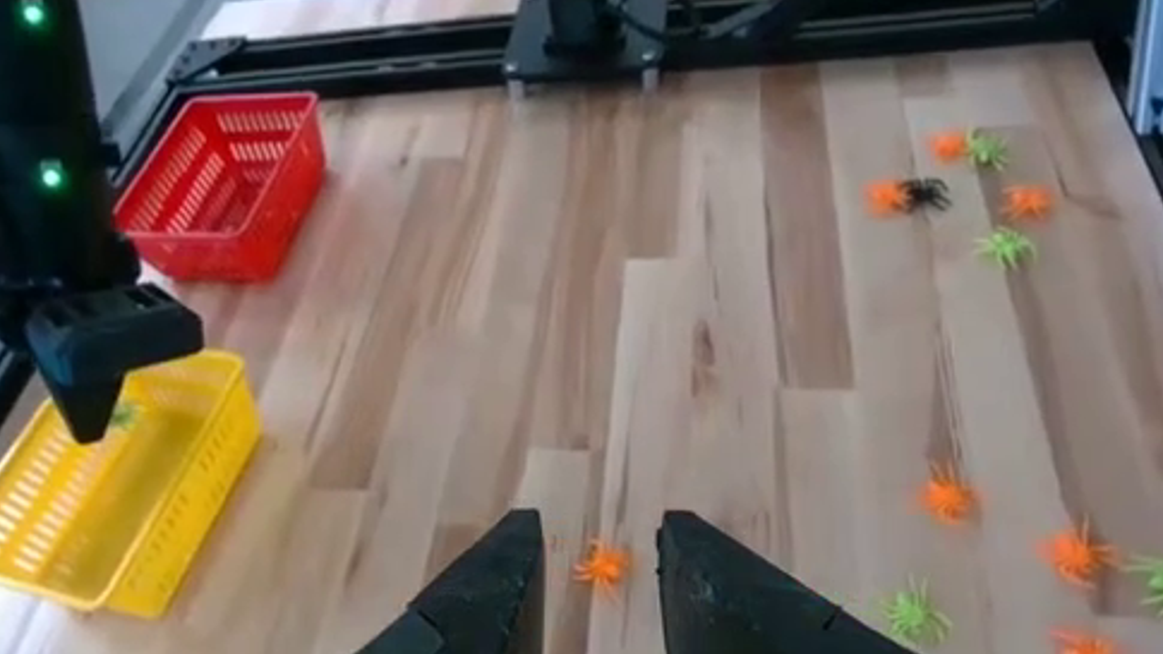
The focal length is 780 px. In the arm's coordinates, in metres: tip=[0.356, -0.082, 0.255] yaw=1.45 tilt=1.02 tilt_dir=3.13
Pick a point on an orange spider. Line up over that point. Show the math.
Orange spider: at (1089, 652)
Going straight down, the gripper lands: below the image
Gap right in the image ≈ 0.183 m
Gap up in the image ≈ 0.070 m
Image right, in the arm's axes = (cos(yaw), sin(yaw)) = (cos(1.45), sin(1.45)) = (0.121, 0.993)
Image up, in the arm's axes = (-sin(yaw), cos(yaw)) = (-0.993, 0.121)
Move = gap right × image right + gap up × image up = 0.183 × (0.121, 0.993) + 0.070 × (-0.993, 0.121) = (-0.047, 0.190) m
Target = tip + move = (0.356, -0.082) + (-0.047, 0.190) = (0.309, 0.108) m
Length of the move = √((-0.047)² + 0.190²) = 0.196 m
Lined up already (within 0.02 m)? 0.196 ≥ 0.02, so no
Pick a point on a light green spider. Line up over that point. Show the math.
Light green spider: at (919, 624)
Going straight down, the gripper lands: below the image
Gap right in the image ≈ 0.117 m
Gap up in the image ≈ 0.087 m
Image right, in the arm's axes = (cos(yaw), sin(yaw)) = (cos(1.45), sin(1.45)) = (0.121, 0.993)
Image up, in the arm's axes = (-sin(yaw), cos(yaw)) = (-0.993, 0.121)
Move = gap right × image right + gap up × image up = 0.117 × (0.121, 0.993) + 0.087 × (-0.993, 0.121) = (-0.072, 0.127) m
Target = tip + move = (0.356, -0.082) + (-0.072, 0.127) = (0.284, 0.045) m
Length of the move = √((-0.072)² + 0.127²) = 0.146 m
Lined up already (within 0.02 m)? 0.146 ≥ 0.02, so no
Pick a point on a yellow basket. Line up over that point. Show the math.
Yellow basket: at (82, 528)
Going straight down, the gripper lands: below the image
Gap right in the image ≈ -0.326 m
Gap up in the image ≈ 0.173 m
Image right, in the arm's axes = (cos(yaw), sin(yaw)) = (cos(1.45), sin(1.45)) = (0.121, 0.993)
Image up, in the arm's axes = (-sin(yaw), cos(yaw)) = (-0.993, 0.121)
Move = gap right × image right + gap up × image up = -0.326 × (0.121, 0.993) + 0.173 × (-0.993, 0.121) = (-0.211, -0.303) m
Target = tip + move = (0.356, -0.082) + (-0.211, -0.303) = (0.145, -0.385) m
Length of the move = √((-0.211)² + (-0.303)²) = 0.369 m
Lined up already (within 0.02 m)? 0.369 ≥ 0.02, so no
